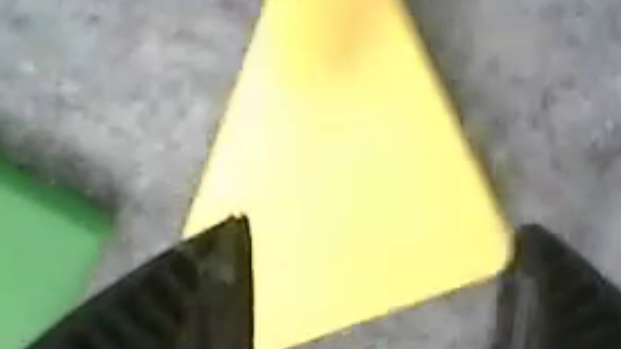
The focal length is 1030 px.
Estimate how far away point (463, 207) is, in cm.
15.9
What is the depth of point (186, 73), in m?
0.151
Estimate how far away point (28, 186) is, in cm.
15.7
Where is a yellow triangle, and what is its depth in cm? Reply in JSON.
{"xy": [343, 155], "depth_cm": 15.6}
